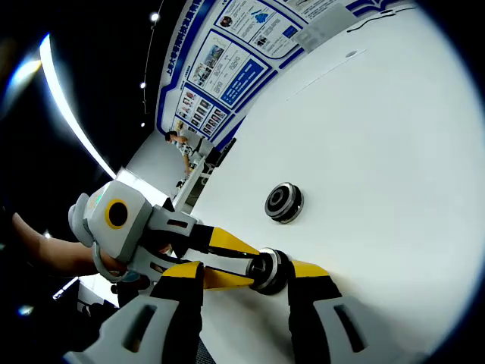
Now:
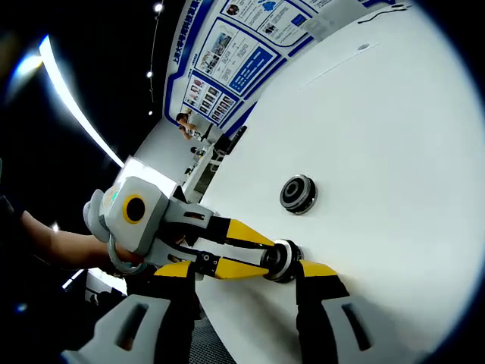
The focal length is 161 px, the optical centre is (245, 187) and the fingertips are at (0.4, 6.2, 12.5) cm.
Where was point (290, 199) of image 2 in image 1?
[275, 207]
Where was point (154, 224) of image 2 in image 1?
[137, 231]
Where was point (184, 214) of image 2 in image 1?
[167, 222]
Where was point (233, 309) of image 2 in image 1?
[221, 321]
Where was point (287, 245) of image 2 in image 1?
[273, 254]
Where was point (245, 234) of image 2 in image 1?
[229, 243]
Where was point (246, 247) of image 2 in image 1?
[230, 256]
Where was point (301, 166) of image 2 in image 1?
[287, 175]
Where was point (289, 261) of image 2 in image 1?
[275, 270]
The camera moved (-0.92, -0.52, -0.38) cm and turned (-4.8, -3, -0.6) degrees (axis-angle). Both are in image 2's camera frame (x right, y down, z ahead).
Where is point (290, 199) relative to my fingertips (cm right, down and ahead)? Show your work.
Same point in image 1: (275, 207)
Lens distortion: small
Without the rotation = (275, 207) rotated by (4.8, 3, 0.6) degrees = (283, 194)
Parallax in x = 283 − 290 = -7 px, too small to triangulate
Estimated depth ≈ 16.4 cm
Right of the camera = (x − centre x) × depth / focal length = (290 − 245) × 16.4 / 161 = 4.6 cm
Down from the camera = (y − centre y) × depth / focal length = (199 − 187) × 16.4 / 161 = 1.2 cm
From the fingertips = (right, down, depth) − fingertips = (4.6, 1.2, 16.4) − (0.4, 6.2, 12.5) = (4.2, -5.0, 3.9) cm
Between the fingers? no
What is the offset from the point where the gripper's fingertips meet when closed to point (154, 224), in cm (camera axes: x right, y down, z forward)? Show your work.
Same point in image 1: (137, 231)
Lens distortion: too large to triangulate
Estimated depth ≈ 14.1 cm
Right of the camera ≈ -9.3 cm
Down from the camera ≈ 3.8 cm
From the fingertips = (right, down, depth) − fingertips = (-9.3, 3.8, 14.1) − (0.4, 6.2, 12.5) = (-9.7, -2.4, 1.6) cm
Between the fingers? no
